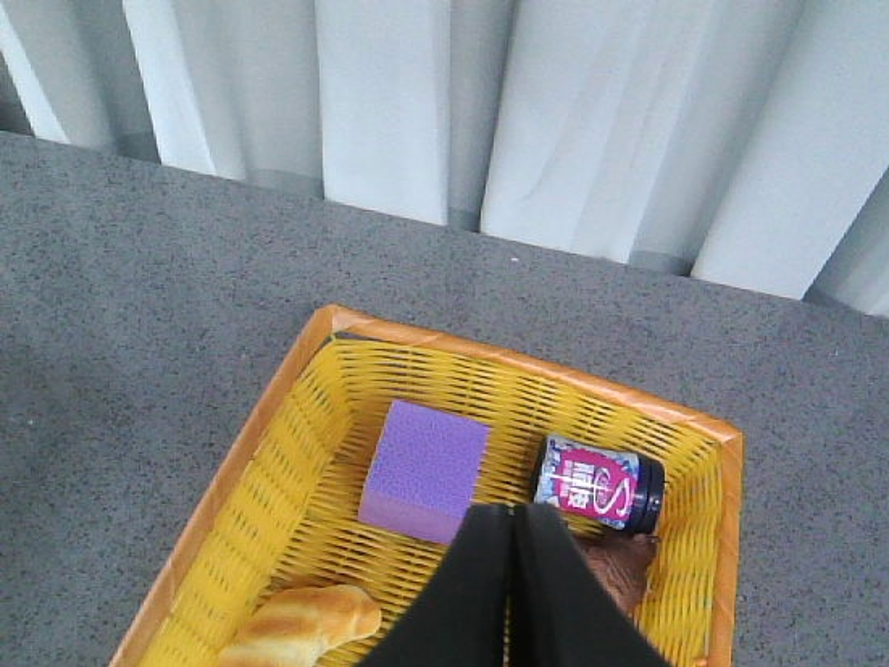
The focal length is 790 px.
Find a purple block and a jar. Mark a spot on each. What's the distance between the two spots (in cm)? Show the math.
Purple block: at (423, 470), depth ~ 45.2 cm
Jar: at (601, 485), depth ~ 48.7 cm
Difference in the image plane ~ 10.6 cm
Depth difference = 48.7 - 45.2 = 3.5 cm
Total distance = sqrt(difference in the image plane**2 + depth difference**2) = sqrt(10.6**2 + 3.5**2) = 11.2 cm
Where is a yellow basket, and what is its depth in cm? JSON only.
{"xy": [718, 485], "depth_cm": 49.3}
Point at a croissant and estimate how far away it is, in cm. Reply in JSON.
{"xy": [291, 638], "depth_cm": 41.1}
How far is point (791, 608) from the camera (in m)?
0.515
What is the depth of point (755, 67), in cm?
54.0
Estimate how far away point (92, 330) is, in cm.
54.3
